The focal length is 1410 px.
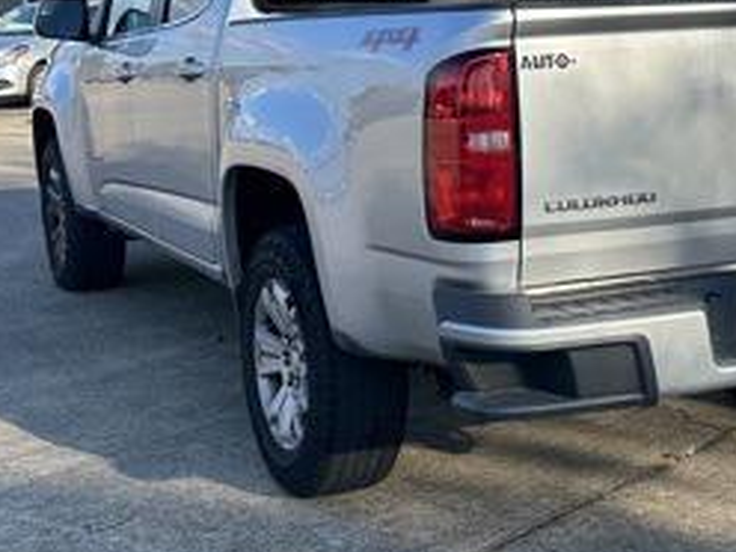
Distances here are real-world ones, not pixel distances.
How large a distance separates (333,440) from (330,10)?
1.45m

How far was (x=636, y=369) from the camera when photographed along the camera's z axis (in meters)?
3.55

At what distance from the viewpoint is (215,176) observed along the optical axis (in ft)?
17.0

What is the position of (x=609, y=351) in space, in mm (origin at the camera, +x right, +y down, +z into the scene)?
(611, 192, 3525)

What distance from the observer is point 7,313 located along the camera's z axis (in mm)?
7550

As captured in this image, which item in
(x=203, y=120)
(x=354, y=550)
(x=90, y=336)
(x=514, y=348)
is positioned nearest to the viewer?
(x=514, y=348)

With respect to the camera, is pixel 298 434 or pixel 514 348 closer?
pixel 514 348

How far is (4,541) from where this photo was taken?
4425 mm

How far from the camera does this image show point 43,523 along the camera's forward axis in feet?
14.9

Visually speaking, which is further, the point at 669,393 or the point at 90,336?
the point at 90,336

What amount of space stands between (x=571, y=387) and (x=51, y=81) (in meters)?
4.79

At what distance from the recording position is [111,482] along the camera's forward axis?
487 cm

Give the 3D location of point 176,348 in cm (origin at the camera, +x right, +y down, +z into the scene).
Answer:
(-86, 33, 659)

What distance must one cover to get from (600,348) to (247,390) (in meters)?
1.66

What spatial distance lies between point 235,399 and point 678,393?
250 centimetres

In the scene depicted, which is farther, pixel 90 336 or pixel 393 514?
pixel 90 336

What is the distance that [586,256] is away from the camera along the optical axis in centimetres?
366

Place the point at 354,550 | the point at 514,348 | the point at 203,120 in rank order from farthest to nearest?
the point at 203,120 > the point at 354,550 > the point at 514,348

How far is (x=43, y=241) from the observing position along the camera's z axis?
968cm

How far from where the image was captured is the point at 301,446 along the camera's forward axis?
176 inches

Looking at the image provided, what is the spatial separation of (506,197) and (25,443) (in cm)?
254

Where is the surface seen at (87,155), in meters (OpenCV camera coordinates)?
(-1.33, -0.58, 7.00)

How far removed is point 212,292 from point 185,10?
2.40 meters
